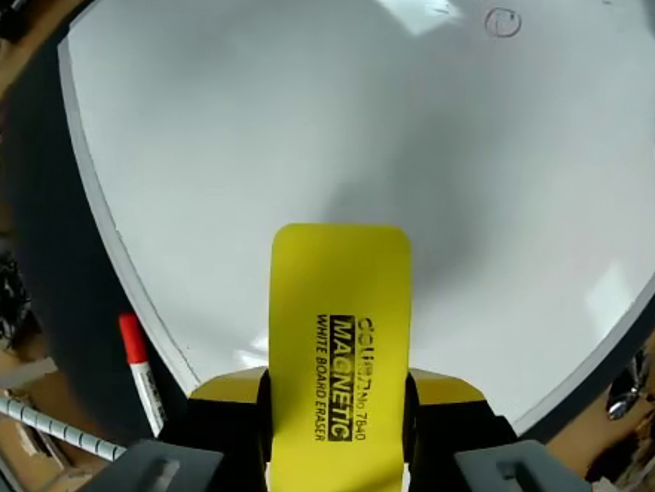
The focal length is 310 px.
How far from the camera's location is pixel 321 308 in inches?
3.78

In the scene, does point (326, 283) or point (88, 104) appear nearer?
point (326, 283)

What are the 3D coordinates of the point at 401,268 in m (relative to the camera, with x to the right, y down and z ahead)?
(0.024, 0.007, 0.099)

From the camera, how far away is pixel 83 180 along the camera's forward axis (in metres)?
0.198

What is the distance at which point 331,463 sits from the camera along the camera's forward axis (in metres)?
0.085

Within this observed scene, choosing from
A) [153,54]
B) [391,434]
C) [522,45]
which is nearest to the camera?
[391,434]

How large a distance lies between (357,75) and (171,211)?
0.153m

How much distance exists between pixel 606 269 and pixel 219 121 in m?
0.307

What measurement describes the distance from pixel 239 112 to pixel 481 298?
0.197 m

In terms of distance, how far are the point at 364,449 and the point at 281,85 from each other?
0.203 metres

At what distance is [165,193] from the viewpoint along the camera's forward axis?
0.629ft

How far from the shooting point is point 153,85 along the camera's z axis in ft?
0.635

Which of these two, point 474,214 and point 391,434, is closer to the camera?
point 391,434

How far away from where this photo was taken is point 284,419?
8.8cm

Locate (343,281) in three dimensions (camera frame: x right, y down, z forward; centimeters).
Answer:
(0.5, 1.1, 9.8)

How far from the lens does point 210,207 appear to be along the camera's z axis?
0.189m

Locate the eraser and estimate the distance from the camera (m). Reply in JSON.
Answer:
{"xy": [340, 350], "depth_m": 0.093}

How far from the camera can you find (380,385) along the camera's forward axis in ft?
0.297

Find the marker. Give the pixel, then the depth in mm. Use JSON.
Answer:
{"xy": [140, 372], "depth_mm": 190}
